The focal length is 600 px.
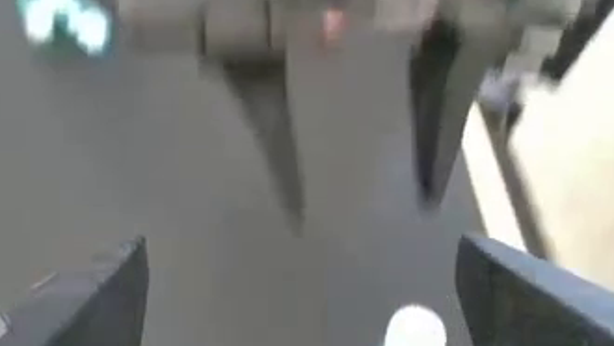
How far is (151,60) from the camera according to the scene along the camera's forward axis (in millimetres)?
461

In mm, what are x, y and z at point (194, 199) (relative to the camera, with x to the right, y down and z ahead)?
(-75, 18, 392)

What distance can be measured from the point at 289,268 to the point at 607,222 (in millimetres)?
1295

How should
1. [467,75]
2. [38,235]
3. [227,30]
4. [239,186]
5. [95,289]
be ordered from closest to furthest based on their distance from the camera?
[95,289] < [227,30] < [467,75] < [38,235] < [239,186]

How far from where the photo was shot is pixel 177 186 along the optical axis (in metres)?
0.396

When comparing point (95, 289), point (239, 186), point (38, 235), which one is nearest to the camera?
point (95, 289)

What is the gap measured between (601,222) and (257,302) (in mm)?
1310

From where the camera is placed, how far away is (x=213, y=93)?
1.474 feet

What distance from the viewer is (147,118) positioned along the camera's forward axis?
0.426 m

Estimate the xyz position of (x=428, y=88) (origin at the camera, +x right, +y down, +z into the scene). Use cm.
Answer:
(5.1, -3.6, 26.1)

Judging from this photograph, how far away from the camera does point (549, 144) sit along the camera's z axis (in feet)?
5.179

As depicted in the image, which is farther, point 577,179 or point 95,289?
point 577,179

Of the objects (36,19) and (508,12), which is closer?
(508,12)

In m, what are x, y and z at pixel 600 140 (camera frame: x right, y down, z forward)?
(0.739, -0.084, 1.614)

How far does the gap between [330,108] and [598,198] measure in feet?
4.078

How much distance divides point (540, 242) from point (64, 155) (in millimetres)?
323

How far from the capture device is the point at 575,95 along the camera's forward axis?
5.580ft

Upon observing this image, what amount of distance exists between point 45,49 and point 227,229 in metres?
0.215

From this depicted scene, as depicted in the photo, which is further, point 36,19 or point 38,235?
point 36,19

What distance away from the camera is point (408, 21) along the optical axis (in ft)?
0.821

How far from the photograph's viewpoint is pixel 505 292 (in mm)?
92

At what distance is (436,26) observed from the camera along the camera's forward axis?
0.252 m

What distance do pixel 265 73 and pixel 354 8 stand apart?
0.043 meters
